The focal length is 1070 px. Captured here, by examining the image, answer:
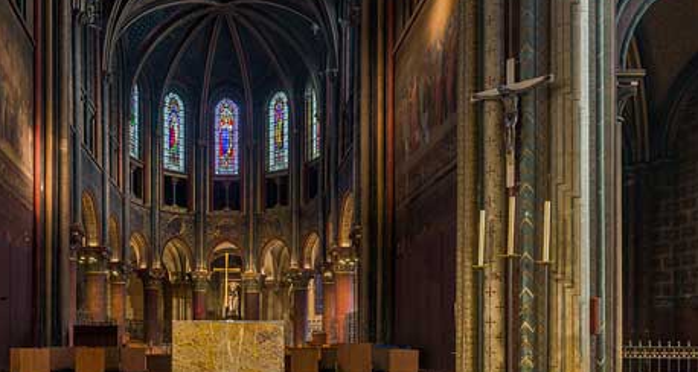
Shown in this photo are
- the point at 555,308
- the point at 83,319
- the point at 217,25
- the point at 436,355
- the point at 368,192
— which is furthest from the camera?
the point at 217,25

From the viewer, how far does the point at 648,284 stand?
22952 mm

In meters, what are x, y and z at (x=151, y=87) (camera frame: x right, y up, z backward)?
(-9.74, 4.85, -52.23)

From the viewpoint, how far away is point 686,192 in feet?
73.5

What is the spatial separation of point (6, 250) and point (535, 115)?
13.3 metres

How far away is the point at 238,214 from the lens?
181ft

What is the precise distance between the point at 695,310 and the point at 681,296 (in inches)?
26.7

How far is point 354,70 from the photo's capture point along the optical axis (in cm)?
3862

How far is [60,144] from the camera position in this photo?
29627mm

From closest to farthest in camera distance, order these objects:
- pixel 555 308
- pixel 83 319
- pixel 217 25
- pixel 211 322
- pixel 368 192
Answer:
pixel 211 322 → pixel 555 308 → pixel 368 192 → pixel 83 319 → pixel 217 25

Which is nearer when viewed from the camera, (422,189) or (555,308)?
(555,308)

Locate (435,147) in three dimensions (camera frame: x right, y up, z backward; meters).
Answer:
(1.77, 0.82, -22.84)

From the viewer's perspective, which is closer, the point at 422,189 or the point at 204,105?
the point at 422,189

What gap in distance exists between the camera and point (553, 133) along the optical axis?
50.5ft

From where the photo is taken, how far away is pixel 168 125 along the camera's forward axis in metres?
53.5

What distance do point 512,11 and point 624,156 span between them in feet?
27.8

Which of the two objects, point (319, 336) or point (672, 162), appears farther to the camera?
point (319, 336)

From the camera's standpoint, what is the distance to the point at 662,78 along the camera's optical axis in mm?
22360

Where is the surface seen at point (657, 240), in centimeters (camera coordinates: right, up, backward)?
(628, -110, -2298)

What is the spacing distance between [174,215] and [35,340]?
26738 millimetres

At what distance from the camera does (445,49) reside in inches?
842

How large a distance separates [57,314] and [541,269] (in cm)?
1741

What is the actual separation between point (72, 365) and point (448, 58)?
1027 centimetres
